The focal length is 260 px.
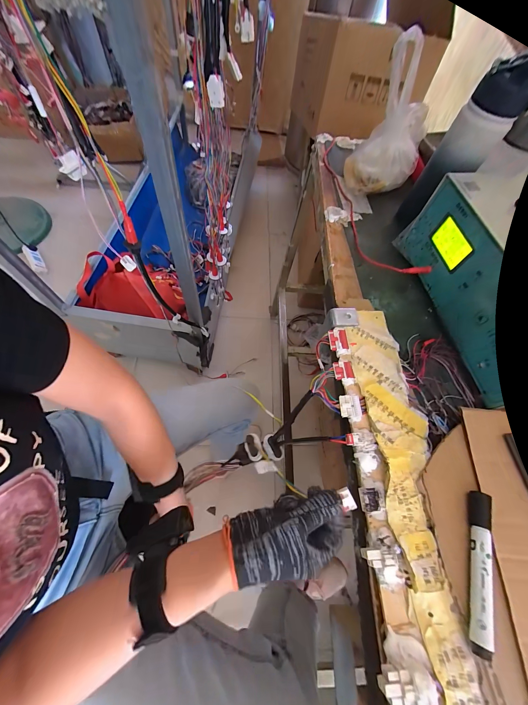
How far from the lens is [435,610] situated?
0.797ft

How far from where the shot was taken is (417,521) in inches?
10.70

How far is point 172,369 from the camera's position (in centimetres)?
109.6

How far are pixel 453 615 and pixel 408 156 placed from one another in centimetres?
71.5

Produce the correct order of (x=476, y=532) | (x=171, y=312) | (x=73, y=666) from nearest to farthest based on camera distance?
(x=73, y=666), (x=476, y=532), (x=171, y=312)

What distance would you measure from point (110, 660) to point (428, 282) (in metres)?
0.589

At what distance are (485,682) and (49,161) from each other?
248.0 centimetres

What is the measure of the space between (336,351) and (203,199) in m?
1.400

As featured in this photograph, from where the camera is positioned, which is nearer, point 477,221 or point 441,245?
point 477,221

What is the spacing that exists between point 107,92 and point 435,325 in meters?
2.001

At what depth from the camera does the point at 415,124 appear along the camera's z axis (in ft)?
1.711

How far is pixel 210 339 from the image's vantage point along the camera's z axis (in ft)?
3.477

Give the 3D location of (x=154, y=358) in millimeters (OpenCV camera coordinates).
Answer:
(-463, 27, 1085)

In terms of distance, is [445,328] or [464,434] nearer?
[464,434]

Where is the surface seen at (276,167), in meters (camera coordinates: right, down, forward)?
(0.091, -1.307, 1.819)

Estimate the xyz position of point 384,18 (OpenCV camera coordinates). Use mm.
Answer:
(631, -1743, 1340)

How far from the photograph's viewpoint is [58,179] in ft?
5.099

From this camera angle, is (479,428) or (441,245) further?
(441,245)

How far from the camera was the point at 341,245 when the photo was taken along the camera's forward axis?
48.4 centimetres

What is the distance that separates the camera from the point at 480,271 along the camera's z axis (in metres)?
0.339

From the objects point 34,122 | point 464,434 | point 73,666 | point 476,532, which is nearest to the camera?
point 73,666

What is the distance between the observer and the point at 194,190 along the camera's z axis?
1.509 metres

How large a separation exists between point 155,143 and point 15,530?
1.394 ft
